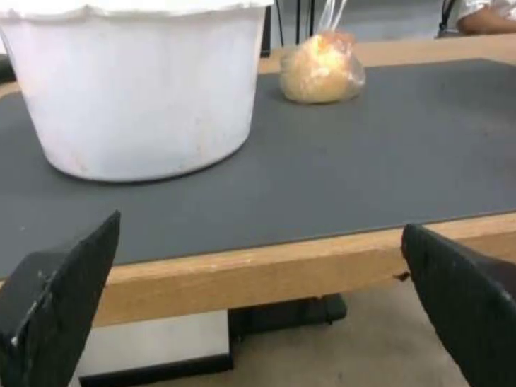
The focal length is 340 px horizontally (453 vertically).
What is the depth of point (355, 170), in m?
0.293
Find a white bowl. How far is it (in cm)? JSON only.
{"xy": [140, 93], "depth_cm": 24.4}
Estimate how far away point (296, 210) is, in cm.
25.0
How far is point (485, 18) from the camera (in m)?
1.694
